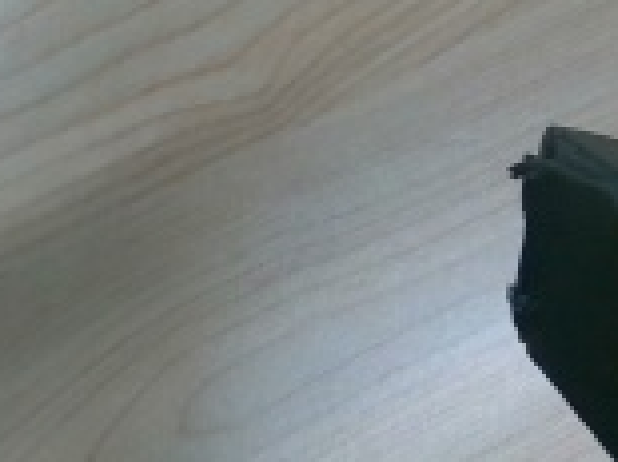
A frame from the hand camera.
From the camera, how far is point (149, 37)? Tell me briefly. The depth is 18 centimetres.
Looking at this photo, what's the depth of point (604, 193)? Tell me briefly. Around 10 centimetres.
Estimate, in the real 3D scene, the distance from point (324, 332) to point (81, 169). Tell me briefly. Estimated: 6 centimetres.
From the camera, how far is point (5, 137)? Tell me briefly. Around 17 centimetres.
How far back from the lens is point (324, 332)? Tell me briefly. I'd estimate 18 centimetres.
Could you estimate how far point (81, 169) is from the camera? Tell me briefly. The depth is 17 centimetres.
